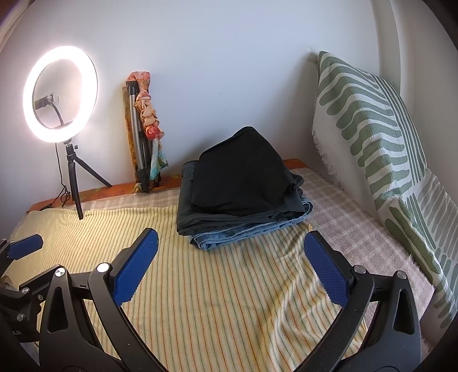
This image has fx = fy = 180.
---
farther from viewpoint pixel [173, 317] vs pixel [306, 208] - pixel [306, 208]
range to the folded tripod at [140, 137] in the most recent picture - 0.402 metres
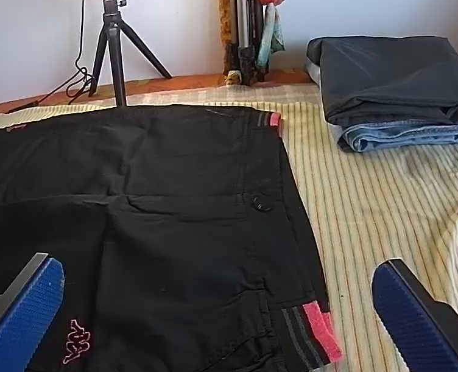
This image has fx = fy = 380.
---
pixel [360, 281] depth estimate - 0.309 metres
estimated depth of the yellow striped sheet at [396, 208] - 0.370 metres
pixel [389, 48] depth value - 0.536 metres
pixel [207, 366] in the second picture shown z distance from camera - 0.257 metres
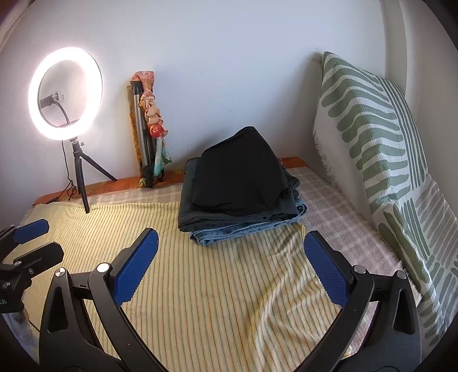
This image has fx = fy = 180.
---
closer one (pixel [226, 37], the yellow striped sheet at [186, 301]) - the yellow striped sheet at [186, 301]
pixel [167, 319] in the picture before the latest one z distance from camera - 0.289 metres
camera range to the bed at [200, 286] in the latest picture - 0.252 metres
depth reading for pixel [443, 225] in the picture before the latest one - 0.335 metres
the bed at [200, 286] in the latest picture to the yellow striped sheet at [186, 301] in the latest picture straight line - 0.036 metres
